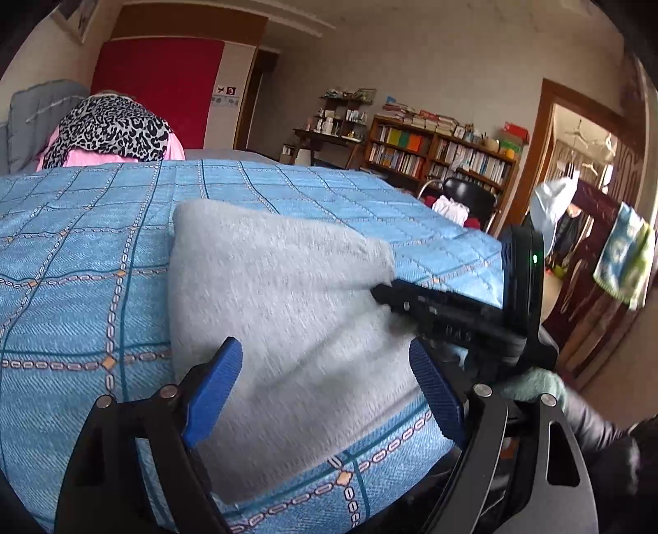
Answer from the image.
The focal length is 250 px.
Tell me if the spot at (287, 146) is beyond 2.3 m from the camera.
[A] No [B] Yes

B

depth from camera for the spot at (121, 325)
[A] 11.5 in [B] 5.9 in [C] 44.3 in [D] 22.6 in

B

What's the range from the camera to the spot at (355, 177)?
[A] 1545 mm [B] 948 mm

B

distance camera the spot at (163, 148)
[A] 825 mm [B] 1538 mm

A

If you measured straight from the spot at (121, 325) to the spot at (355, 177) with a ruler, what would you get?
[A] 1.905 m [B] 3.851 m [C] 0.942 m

C

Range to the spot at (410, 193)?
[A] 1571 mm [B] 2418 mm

B

